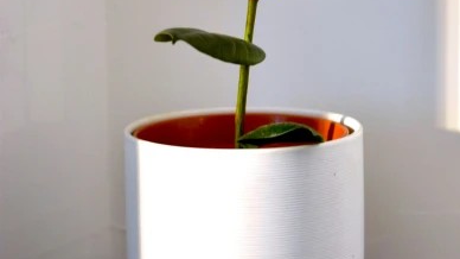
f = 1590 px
1. What's the straight distance from the pot rim near column 256, row 111 over to the plant stem near column 251, row 2? Measure in metres. Round it. Number only.
0.11
2. What's the straight distance from the terracotta inner pot near column 225, row 130 over to the white planter near column 246, row 248? Measure in metres. Round it. Number only.
0.15
3. How long is the pot rim near column 256, row 111, measured along its longest visible side? Measure in metres. Round it. Number only.
0.16
4. Measure longest side of the terracotta inner pot near column 225, row 130. Measure in metres. Round it. Number only.
0.16
5. Distance of the pot rim near column 256, row 111 from the lens? Measure in metres. Round it. Number only.
1.16
6. Depth estimate for the white planter, please. Measure in metres. Round it. Number only.
1.04
